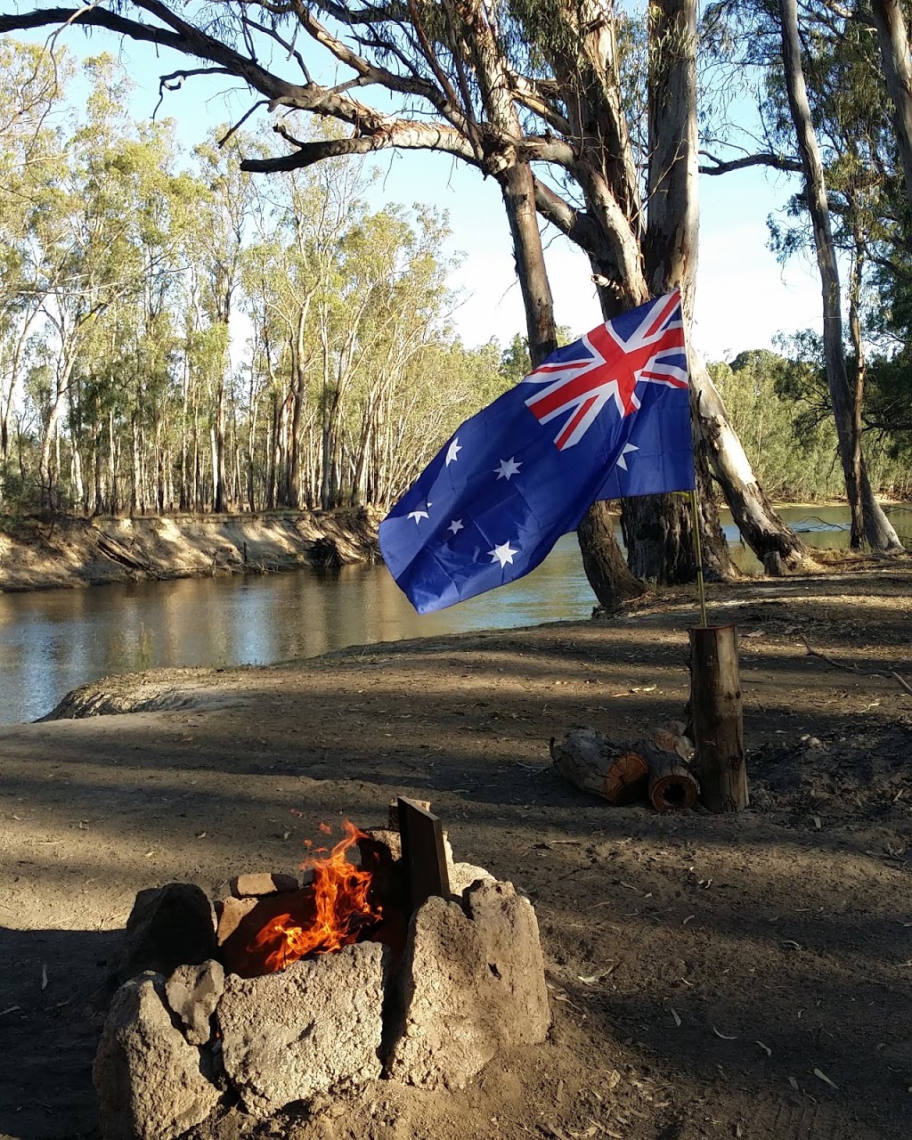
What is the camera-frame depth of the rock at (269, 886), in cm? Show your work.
Edge pixels: (230, 888), (300, 882)
Physical span across the view ≈ 20.5 cm
Span in pixels = sqrt((300 - 230)^2 + (888 - 882)^2) = 70 px
Focal length ≈ 1110 px
Distance from the camera = focal length * physical span / span in pixels = 1110 * 20.5 / 70 = 325.1 cm
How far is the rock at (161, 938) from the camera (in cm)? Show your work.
Edge pixels: (168, 883), (168, 976)
Physical span across the view ≈ 27.2 cm
Span in pixels = 976 - 883 = 93 px
Distance from the camera = focal length * physical span / span in pixels = 1110 * 27.2 / 93 = 324.6 cm
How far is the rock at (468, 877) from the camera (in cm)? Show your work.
Edge pixels: (449, 879), (496, 879)
Physical span across the view ≈ 14.4 cm
Span in pixels = 496 - 449 = 47 px
Distance from the camera = focal length * physical span / span in pixels = 1110 * 14.4 / 47 = 340.1 cm
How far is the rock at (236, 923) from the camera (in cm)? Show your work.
Edge pixels: (243, 897), (244, 944)
Physical span across the view ≈ 13.5 cm
Span in pixels = sqrt((244 - 243)^2 + (944 - 897)^2) = 47 px
Distance from the camera = focal length * physical span / span in pixels = 1110 * 13.5 / 47 = 318.8 cm
